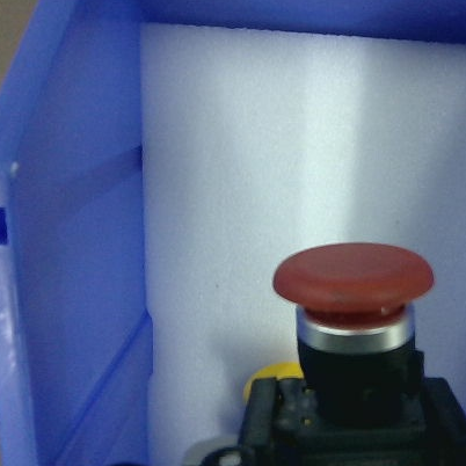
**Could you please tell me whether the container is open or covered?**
Open

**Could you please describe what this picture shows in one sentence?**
A red round-topped gripper tip with a silver collar and black body is held over a blue bin with a pale bottom, with a yellow object partly hidden behind it.

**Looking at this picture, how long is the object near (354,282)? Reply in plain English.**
I'd say 4.2 cm.

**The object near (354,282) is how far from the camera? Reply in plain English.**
It's 13.4 cm away.

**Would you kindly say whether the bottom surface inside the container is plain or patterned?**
Plain, with no printed pattern

